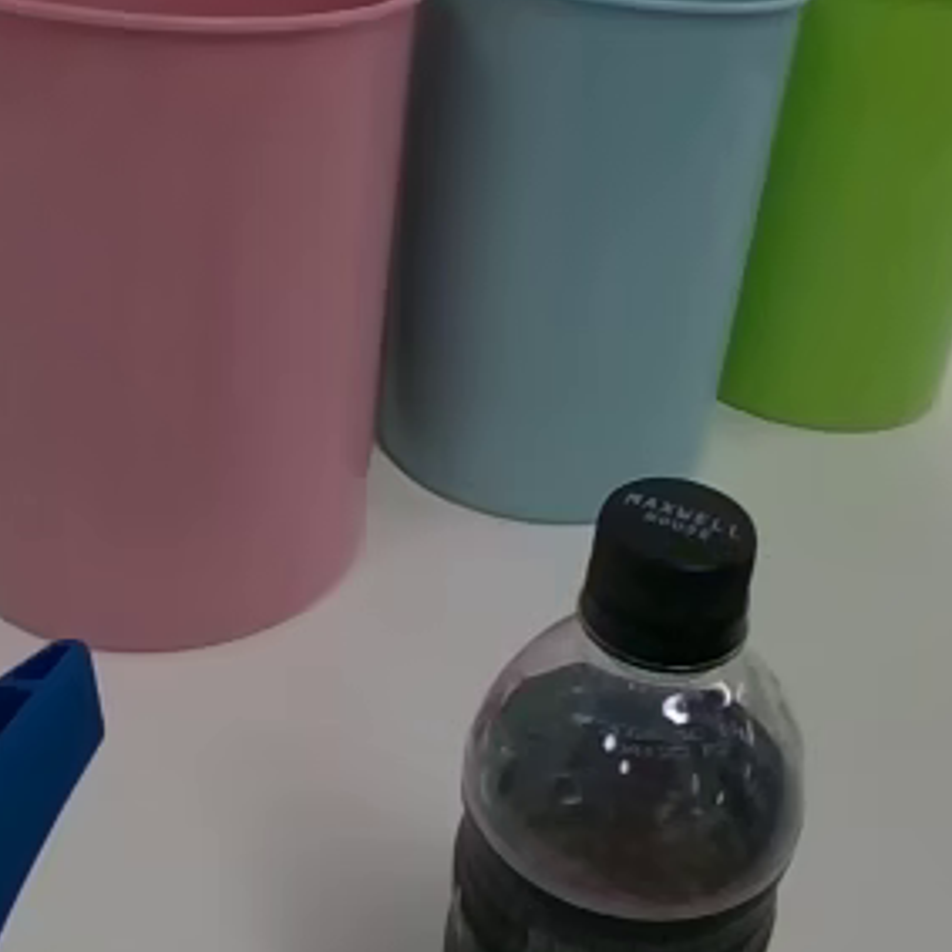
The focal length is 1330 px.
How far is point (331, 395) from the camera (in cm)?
45.2
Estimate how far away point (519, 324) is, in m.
0.514
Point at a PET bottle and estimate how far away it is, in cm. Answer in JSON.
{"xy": [613, 896], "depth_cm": 24.1}
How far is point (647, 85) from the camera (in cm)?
47.1
